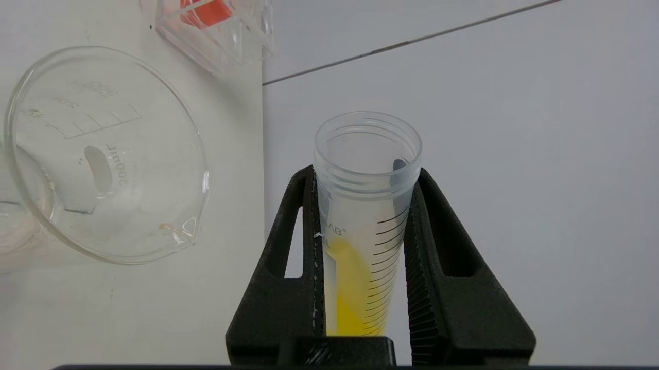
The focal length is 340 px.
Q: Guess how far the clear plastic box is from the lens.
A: about 30.2 cm
